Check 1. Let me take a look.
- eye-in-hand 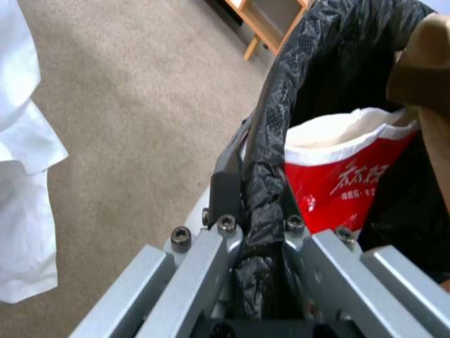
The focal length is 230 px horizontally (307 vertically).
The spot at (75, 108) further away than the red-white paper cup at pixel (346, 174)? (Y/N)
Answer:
Y
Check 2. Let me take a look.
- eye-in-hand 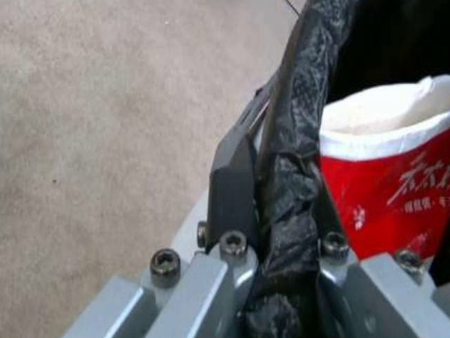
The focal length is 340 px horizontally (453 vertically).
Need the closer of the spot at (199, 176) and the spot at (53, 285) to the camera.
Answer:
The spot at (53, 285), I think.
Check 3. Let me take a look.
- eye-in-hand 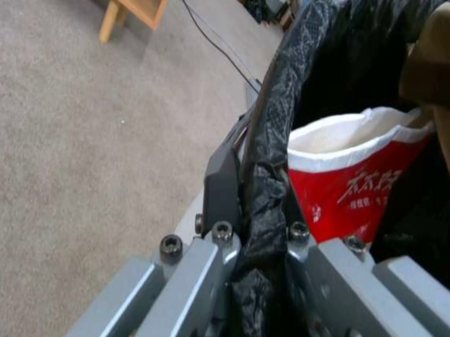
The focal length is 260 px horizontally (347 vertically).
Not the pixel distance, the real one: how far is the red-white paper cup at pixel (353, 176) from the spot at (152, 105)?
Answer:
Somewhere around 878 mm.
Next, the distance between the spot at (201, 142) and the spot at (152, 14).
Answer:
My estimate is 386 mm.
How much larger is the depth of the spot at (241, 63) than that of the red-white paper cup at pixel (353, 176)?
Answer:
Something like 1652 mm.
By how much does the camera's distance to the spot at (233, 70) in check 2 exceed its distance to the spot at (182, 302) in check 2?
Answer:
The spot at (233, 70) in check 2 is 1181 mm farther back.
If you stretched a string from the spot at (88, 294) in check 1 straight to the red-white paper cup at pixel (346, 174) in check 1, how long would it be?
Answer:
Somewhere around 527 mm.
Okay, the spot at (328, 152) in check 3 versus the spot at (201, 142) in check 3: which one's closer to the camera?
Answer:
The spot at (328, 152) in check 3 is nearer the lens.
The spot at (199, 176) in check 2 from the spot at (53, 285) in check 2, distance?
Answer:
That's roughly 404 mm.
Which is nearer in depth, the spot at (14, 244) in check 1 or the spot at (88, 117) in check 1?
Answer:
That would be the spot at (14, 244) in check 1.
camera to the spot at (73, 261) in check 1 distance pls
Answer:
480 mm, roughly.
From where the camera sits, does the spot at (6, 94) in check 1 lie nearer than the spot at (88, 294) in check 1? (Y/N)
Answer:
Y
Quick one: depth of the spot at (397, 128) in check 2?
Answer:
The spot at (397, 128) in check 2 sits about 119 mm away.
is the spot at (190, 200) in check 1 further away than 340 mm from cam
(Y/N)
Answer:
Y
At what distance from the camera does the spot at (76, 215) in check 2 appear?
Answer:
623 mm from the camera.
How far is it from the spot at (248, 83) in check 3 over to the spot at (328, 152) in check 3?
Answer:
Just about 1614 mm.
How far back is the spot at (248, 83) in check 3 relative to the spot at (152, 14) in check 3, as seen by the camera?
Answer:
770 mm farther.
